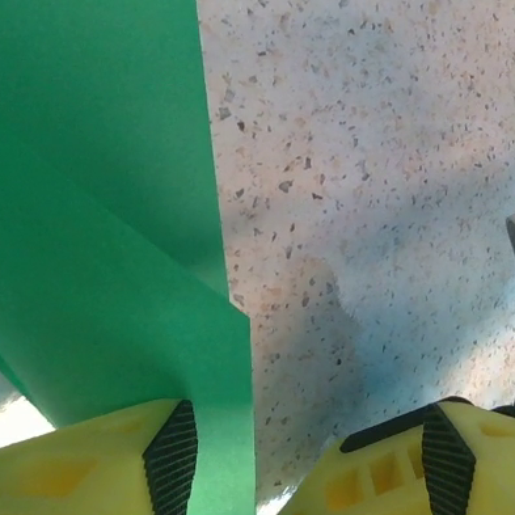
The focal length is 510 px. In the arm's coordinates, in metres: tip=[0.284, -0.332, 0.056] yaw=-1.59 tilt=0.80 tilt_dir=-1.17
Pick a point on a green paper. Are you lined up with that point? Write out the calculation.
Green paper: at (50, 199)
Going straight down, the gripper lands at: (239, 385)
Gap right in the image: about -0.033 m
Gap up in the image: about 0.041 m
Image right, in the arm's axes = (cos(yaw), sin(yaw)) = (cos(-1.59), sin(-1.59)) = (-0.019, -1.000)
Image up, in the arm's axes = (-sin(yaw), cos(yaw)) = (1.000, -0.019)
Move = gap right * image right + gap up * image up = -0.033 * (-0.019, -1.000) + 0.041 * (1.000, -0.019) = (0.042, 0.032) m
New position = tip + move = (0.284, -0.332) + (0.042, 0.032) = (0.326, -0.300) m
Distance to move = sqrt(0.042^2 + 0.032^2) = 0.053 m
Lined up (within 0.02 m)? 0.053 >= 0.02, so no
